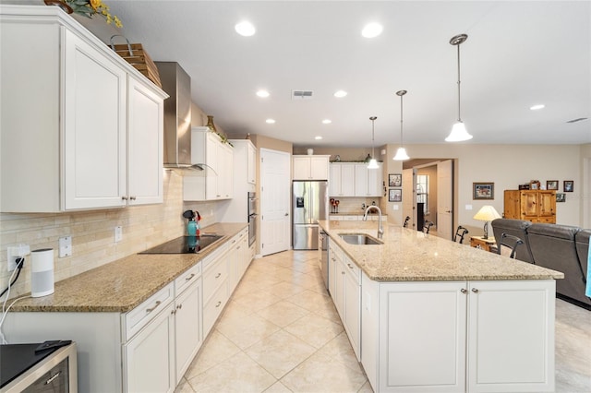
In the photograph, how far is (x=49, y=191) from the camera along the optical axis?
1.15 metres

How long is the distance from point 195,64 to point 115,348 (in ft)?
7.91

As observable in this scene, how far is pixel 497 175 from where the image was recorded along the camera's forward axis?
625cm

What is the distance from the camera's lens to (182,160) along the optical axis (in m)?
2.45

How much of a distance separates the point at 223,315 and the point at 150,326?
1.54m

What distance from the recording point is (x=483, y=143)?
20.3ft

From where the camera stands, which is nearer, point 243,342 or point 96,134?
point 96,134

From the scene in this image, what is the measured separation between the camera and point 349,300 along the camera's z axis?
2.16m

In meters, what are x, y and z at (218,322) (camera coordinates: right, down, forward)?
(-0.84, 1.37, 2.61)

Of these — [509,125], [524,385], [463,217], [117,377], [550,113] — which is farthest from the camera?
[463,217]

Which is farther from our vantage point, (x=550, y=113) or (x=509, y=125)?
(x=509, y=125)

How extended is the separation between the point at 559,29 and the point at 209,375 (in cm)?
387

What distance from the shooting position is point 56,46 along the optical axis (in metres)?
1.14

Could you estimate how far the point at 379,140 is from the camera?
5.90 m

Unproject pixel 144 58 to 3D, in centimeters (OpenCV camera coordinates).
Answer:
(-116, -106, 185)

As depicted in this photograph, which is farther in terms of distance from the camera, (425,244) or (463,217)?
(463,217)

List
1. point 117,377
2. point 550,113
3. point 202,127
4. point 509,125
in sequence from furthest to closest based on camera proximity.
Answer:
point 509,125 → point 550,113 → point 202,127 → point 117,377

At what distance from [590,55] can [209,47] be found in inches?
140

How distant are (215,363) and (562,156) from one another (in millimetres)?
9131

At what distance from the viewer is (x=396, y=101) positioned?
11.0 ft

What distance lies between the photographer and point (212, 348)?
218cm

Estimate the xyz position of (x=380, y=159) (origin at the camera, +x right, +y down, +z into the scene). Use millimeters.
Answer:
(2362, -1034, 6625)

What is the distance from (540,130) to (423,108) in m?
3.36
